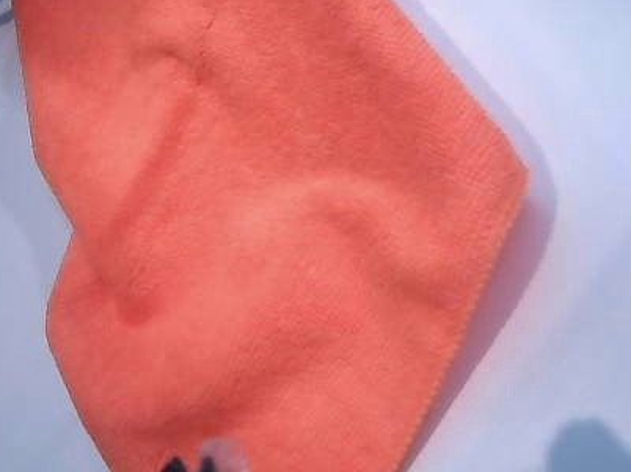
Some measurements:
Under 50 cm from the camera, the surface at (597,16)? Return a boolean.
True
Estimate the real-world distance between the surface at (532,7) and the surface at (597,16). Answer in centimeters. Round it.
2 cm
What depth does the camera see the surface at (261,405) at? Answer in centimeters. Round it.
24 cm
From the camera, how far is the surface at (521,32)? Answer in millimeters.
237 mm
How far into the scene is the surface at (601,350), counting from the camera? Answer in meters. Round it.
0.21 m
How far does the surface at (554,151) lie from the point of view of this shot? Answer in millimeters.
224 mm
